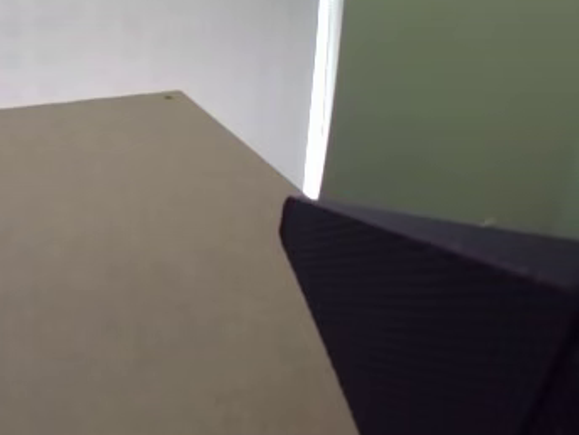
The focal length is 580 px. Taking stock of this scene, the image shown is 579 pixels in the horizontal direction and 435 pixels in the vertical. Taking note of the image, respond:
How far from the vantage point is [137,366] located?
0.271 metres

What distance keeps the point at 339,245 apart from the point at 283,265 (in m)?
0.268

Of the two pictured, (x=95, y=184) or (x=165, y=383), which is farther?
(x=95, y=184)

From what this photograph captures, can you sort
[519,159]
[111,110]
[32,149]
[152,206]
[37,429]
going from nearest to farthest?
[37,429]
[152,206]
[32,149]
[111,110]
[519,159]

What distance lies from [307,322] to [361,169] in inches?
22.32

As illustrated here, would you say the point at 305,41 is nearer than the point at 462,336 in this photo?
No

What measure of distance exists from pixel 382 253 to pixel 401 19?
2.383 ft

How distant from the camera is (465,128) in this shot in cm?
84.3

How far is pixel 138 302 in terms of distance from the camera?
31.3 cm

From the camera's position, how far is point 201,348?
0.952 ft

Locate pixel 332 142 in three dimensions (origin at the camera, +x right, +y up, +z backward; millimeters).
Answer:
(63, 105, -838)

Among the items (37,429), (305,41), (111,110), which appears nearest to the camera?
(37,429)

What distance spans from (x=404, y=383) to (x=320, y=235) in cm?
3.2

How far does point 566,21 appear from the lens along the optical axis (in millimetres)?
774

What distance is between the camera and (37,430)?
0.736 feet

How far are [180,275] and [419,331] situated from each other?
0.902 ft

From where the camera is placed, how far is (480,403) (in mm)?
67

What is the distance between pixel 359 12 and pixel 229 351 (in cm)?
57.6

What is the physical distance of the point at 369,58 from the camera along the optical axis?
77.5 cm

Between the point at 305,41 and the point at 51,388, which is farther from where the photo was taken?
the point at 305,41

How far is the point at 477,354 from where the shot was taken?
0.220 ft

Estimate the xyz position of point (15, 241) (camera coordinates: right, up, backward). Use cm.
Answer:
(-17.2, -2.1, -34.3)

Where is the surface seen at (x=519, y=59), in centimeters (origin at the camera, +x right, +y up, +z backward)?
(35.3, 20.4, -79.6)
